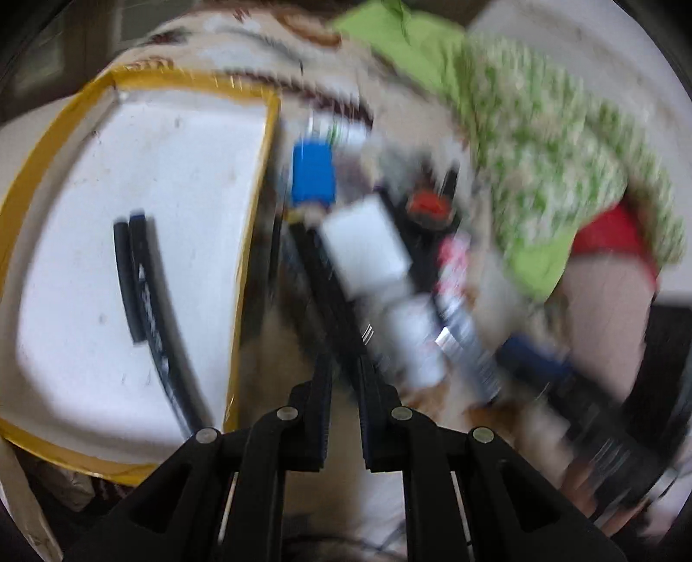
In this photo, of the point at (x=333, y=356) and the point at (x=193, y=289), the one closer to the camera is the point at (x=193, y=289).
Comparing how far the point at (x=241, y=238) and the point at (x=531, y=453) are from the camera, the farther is the point at (x=531, y=453).
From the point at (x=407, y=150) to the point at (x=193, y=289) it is 10.9 in.
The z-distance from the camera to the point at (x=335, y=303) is 6.9 in.
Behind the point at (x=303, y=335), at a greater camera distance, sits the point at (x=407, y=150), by 4.4 in.
